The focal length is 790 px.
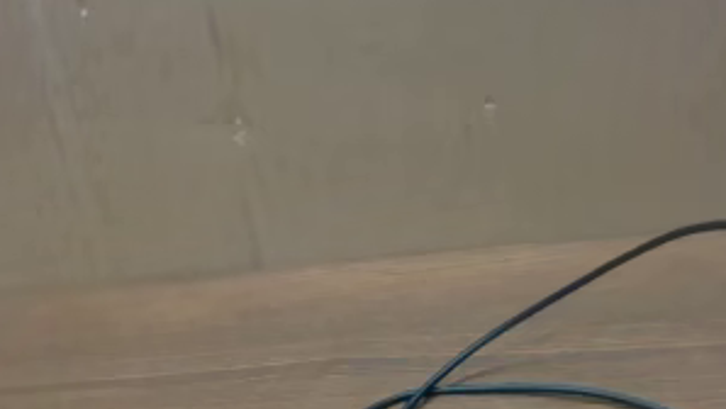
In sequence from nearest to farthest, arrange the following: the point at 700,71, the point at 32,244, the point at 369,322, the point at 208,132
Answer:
1. the point at 369,322
2. the point at 700,71
3. the point at 208,132
4. the point at 32,244

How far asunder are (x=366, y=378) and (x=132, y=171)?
291 mm

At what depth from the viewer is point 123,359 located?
544mm

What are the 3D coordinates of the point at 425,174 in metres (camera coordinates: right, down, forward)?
(0.048, -0.022, 0.625)

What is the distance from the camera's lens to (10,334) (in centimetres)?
60.8

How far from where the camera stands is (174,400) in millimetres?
482

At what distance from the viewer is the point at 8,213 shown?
0.672m

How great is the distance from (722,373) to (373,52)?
0.327m

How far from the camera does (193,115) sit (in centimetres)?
63.0

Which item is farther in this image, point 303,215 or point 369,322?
point 303,215

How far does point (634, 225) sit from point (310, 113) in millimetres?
266

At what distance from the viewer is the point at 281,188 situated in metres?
0.641

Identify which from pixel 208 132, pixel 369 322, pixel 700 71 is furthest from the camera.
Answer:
pixel 208 132

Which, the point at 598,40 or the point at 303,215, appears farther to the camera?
the point at 303,215

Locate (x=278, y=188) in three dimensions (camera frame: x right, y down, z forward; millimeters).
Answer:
(-68, -12, 642)

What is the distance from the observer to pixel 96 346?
1.860 feet

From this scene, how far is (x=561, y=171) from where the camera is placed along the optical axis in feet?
2.013

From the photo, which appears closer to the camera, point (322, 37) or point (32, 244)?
point (322, 37)

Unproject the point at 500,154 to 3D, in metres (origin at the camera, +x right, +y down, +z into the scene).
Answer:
(0.104, -0.037, 0.614)

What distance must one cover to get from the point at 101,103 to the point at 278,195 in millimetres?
159

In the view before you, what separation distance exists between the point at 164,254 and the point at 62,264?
95mm

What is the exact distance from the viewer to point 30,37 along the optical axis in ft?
2.046

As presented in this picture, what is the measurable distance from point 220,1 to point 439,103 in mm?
179
